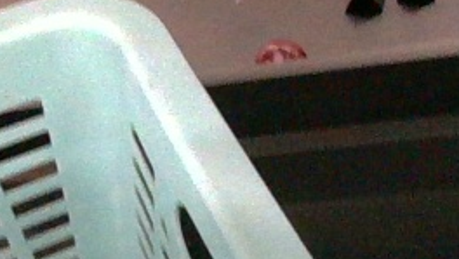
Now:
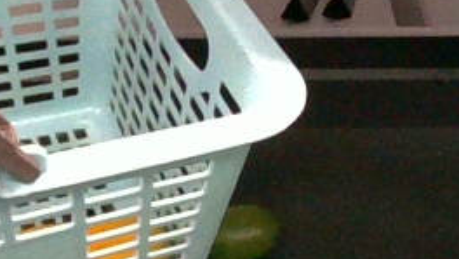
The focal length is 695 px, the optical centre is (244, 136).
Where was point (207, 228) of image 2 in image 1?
out of view
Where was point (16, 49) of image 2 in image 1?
out of view
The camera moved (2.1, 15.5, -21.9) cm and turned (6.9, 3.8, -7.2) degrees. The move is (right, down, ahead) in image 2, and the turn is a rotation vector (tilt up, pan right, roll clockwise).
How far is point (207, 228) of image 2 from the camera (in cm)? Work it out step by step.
Match in image 1: out of view, so can't triangulate
Estimated depth ≈ 34.0 cm
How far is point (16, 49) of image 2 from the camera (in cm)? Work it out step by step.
Match in image 1: out of view, so can't triangulate
Estimated depth ≈ 51.0 cm
